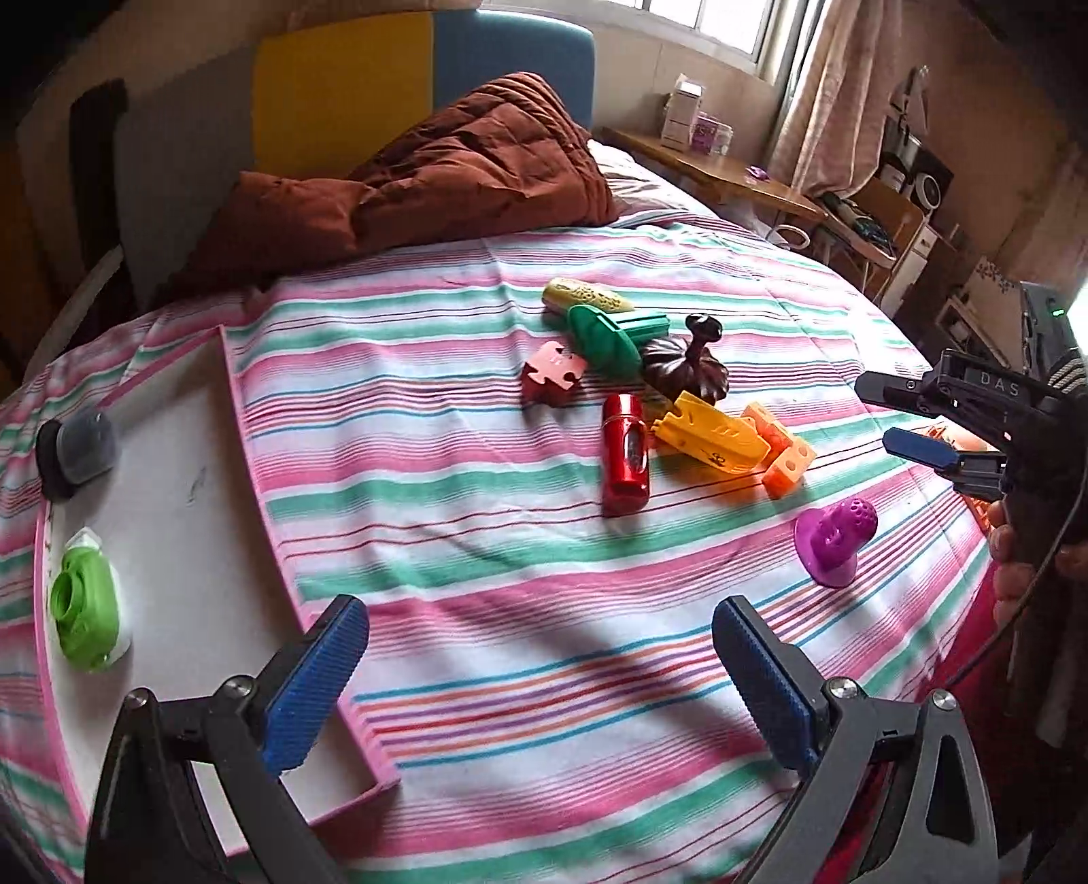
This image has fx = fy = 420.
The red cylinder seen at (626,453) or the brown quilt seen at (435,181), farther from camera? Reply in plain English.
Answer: The brown quilt sits farther back.
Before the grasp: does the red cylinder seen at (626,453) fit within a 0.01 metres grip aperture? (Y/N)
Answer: N.
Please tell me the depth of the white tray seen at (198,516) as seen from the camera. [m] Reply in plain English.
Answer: The white tray seen at (198,516) sits about 0.17 metres away.
